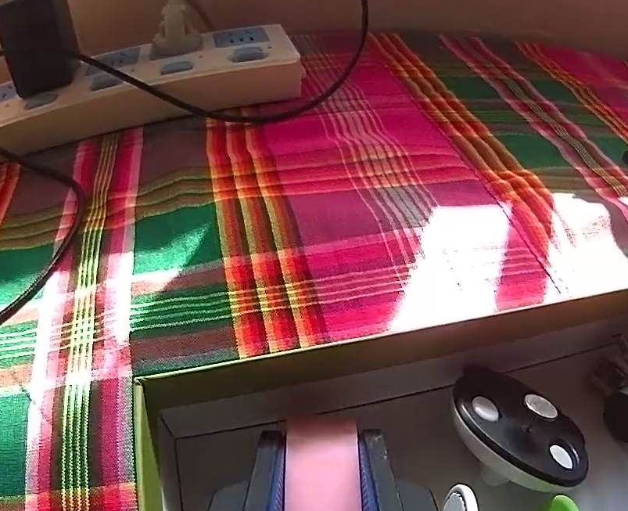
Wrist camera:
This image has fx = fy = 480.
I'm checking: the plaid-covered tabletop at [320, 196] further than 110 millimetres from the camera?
yes

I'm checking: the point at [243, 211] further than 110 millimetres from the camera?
yes

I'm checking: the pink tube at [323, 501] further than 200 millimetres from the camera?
no

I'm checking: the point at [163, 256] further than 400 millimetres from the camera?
no

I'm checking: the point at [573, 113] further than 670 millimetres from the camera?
no

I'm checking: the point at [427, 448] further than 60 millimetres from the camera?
yes

